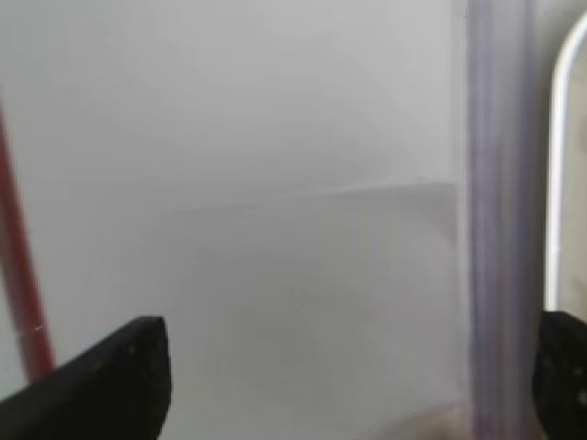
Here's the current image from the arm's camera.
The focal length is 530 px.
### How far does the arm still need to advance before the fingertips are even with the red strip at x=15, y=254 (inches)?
2.9 in

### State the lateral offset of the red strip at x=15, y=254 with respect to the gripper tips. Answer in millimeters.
119 mm left

